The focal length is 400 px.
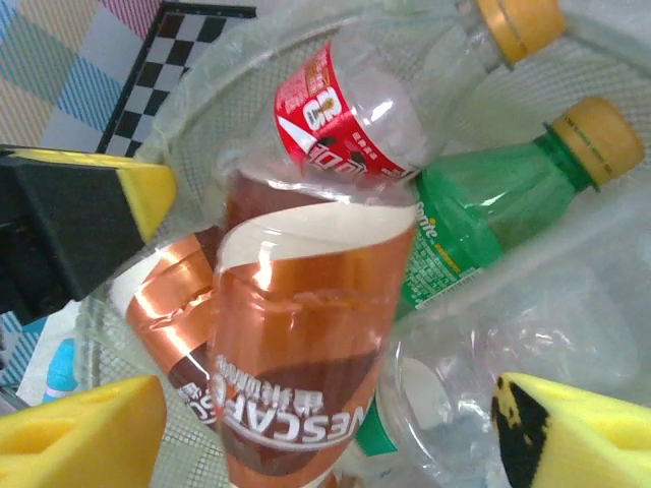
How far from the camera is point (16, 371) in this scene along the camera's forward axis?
640 mm

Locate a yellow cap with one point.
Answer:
(602,140)

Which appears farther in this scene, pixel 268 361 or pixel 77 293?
pixel 77 293

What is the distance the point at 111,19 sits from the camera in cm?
62.6

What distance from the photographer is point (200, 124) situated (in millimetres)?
198

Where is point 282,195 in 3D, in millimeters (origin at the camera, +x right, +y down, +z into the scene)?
(-11, -14, 115)

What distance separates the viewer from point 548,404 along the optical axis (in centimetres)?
7.3

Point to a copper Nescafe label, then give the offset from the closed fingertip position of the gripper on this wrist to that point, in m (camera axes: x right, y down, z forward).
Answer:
(305, 346), offset (-0.006, -0.006, 0.021)

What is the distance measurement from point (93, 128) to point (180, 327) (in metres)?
0.613

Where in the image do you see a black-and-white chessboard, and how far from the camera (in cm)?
[174,51], 56.6 cm

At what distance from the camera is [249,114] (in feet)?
0.649

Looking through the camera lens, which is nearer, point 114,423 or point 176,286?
point 114,423

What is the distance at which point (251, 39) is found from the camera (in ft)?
0.577

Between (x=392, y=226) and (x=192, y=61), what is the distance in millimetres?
537

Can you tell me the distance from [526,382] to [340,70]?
0.109 m

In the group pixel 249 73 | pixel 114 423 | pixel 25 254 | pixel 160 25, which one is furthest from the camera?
pixel 160 25

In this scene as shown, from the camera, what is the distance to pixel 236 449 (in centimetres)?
12.5

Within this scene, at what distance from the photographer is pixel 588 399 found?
75 mm

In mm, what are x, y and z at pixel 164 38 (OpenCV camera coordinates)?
(-229, -303, 580)

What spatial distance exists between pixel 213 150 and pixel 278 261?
0.120m
